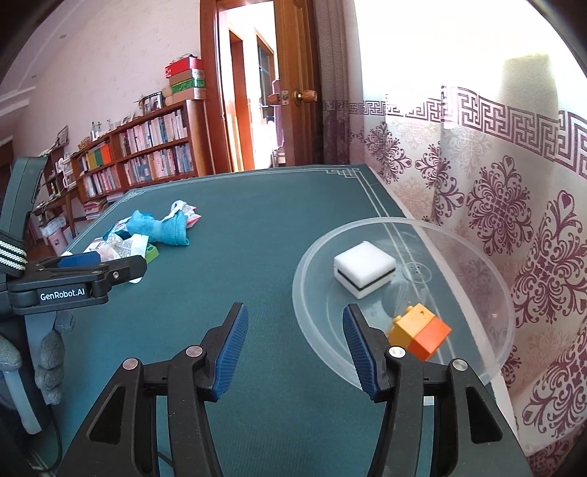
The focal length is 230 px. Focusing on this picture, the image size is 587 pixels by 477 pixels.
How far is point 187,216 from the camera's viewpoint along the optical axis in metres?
0.34

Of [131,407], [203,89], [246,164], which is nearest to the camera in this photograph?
[131,407]

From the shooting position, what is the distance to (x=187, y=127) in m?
1.19

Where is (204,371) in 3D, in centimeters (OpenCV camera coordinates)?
(-3.2, 4.4, 6.8)

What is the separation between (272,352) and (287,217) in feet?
0.76

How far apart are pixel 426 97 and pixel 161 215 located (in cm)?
59.4

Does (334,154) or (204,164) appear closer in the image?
(334,154)

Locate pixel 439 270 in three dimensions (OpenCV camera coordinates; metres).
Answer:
(0.176, 0.027, 0.232)

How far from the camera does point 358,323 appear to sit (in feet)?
0.31

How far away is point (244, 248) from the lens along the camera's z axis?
0.30m

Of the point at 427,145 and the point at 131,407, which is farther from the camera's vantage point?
the point at 427,145

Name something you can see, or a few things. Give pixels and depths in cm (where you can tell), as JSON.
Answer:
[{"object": "clear dish", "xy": [487, 371]}, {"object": "white sponge", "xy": [364, 267], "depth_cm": 21.3}, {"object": "yellow-orange block", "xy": [415, 330], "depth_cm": 14.4}]

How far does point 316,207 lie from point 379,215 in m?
0.11

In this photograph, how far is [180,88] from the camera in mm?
1088

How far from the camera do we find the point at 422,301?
20.1 centimetres

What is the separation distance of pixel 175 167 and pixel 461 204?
169.3 cm

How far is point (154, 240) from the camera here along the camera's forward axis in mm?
306

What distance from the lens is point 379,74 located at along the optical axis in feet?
1.65
